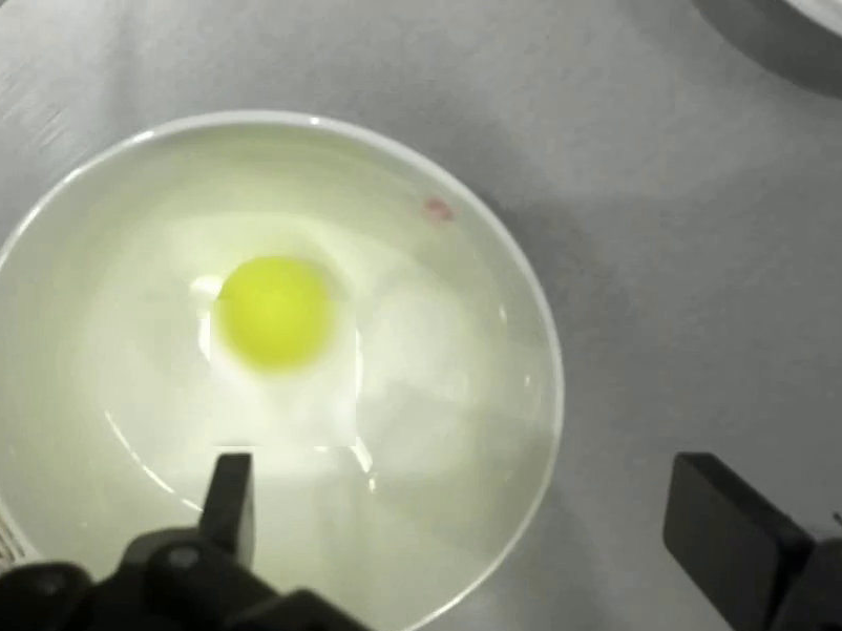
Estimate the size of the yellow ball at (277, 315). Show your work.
True size ~ 4.1 cm
Endpoints: (212, 315), (334, 315)
Size in pixels = 334 - 212 = 122 px
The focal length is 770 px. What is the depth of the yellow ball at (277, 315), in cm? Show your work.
Distance = focal length * true size / size in pixels = 770 * 4.1 / 122 = 25.9 cm
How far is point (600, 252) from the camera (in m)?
0.283
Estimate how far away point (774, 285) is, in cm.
28.5
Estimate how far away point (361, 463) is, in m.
0.293
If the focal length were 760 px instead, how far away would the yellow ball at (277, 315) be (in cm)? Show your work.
Distance = focal length * true size / size in pixels = 760 * 4.1 / 122 = 25.5 cm
